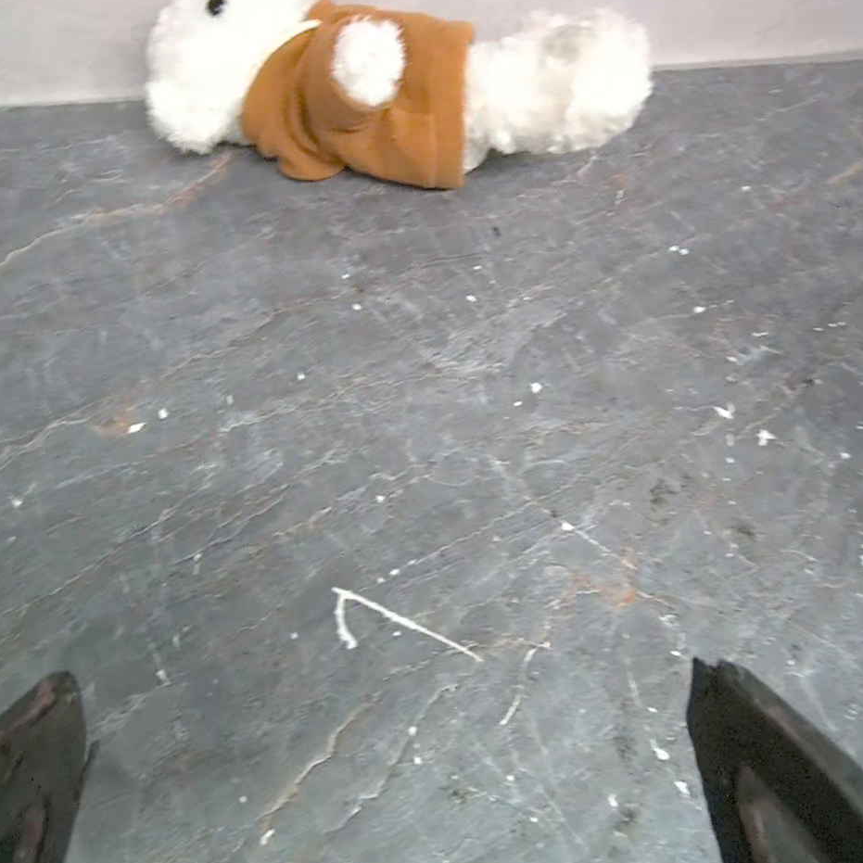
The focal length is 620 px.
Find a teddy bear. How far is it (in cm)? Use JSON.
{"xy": [363, 88], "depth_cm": 33.3}
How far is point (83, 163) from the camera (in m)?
0.421
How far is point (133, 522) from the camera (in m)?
0.286
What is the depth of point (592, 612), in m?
0.287
